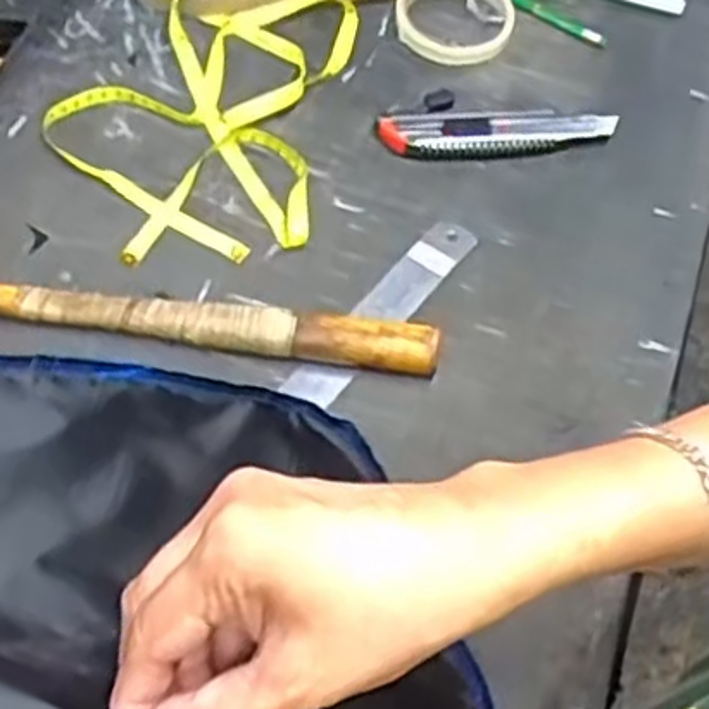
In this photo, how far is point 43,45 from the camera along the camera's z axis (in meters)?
0.764

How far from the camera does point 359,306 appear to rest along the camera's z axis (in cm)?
63.5

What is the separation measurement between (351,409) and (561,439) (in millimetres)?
124

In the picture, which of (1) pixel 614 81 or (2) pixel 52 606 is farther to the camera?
(1) pixel 614 81

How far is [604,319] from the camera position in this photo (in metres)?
0.626

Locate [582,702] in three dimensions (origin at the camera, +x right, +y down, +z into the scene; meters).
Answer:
(0.114, 0.175, 0.496)

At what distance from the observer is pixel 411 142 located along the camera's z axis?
2.290 feet

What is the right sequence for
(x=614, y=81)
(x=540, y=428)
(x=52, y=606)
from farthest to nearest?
(x=614, y=81) → (x=540, y=428) → (x=52, y=606)

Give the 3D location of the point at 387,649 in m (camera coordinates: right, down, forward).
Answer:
(0.010, 0.091, 0.307)

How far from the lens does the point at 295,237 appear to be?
0.652m

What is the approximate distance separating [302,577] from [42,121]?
0.509 m

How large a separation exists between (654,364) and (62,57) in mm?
482

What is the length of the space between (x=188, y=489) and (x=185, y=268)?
200mm

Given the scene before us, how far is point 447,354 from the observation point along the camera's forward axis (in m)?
0.613

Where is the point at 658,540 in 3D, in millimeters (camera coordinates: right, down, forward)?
(101, 62, 329)

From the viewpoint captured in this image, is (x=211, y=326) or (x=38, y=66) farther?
(x=38, y=66)

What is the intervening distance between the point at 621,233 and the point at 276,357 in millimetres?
249

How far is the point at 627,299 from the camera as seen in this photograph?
2.088 ft

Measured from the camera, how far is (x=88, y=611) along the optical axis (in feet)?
1.298

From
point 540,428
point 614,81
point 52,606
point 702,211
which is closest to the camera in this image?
point 52,606

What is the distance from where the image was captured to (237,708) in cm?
30.9

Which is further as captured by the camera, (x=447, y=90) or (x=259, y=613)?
(x=447, y=90)

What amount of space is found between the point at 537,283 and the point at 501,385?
8.2 cm
